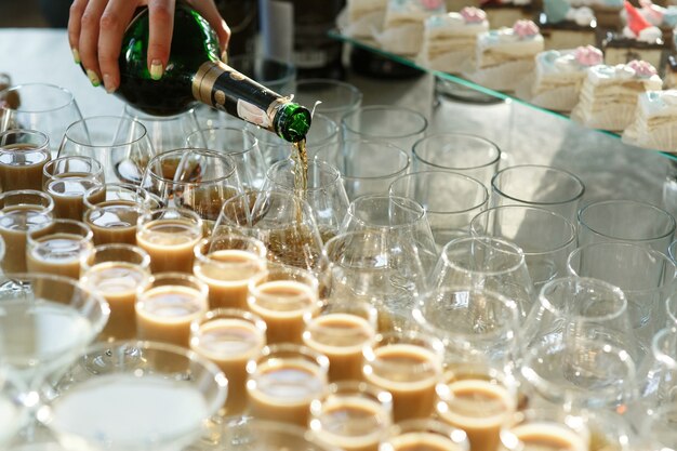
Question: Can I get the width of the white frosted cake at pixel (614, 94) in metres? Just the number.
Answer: 0.06

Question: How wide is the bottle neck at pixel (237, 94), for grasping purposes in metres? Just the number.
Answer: 0.03

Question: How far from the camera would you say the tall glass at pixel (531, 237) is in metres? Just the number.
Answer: 1.32

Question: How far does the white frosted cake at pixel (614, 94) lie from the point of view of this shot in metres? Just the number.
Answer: 1.46

